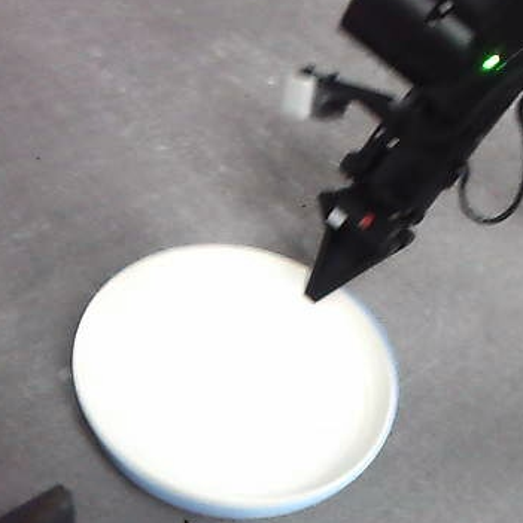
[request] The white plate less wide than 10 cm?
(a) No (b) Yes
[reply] (a) No
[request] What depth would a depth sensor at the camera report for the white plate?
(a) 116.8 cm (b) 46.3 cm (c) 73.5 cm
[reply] (b) 46.3 cm
